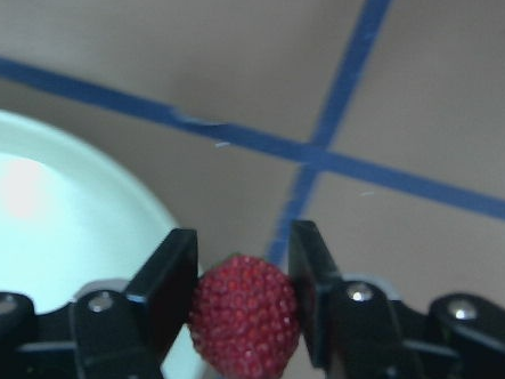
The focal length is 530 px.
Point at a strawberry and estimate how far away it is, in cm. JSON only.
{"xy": [243, 314], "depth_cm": 12.6}
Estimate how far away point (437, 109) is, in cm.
21.6
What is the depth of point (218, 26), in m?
0.205
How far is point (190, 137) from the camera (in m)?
0.221
